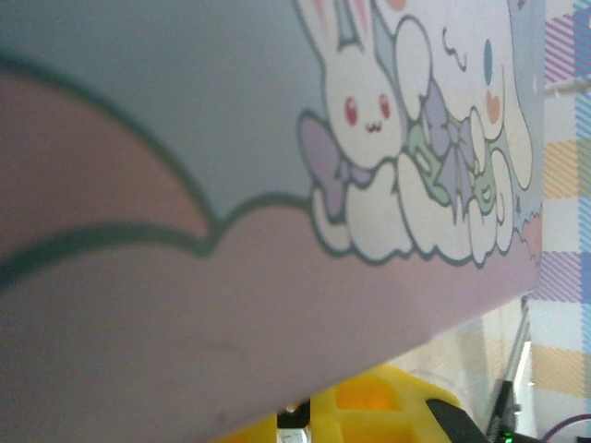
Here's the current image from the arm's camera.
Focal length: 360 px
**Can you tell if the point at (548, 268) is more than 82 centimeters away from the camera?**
No.

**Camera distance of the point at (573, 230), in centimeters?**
Roughly 56.5 centimeters.

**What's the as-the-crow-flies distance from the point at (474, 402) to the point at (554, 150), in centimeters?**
Roughly 42.1 centimeters.

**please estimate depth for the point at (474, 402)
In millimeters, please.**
Roughly 349 millimeters.

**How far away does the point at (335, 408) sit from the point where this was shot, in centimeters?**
Roughly 6.1 centimeters.

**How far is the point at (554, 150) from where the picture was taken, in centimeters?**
Roughly 55.4 centimeters.

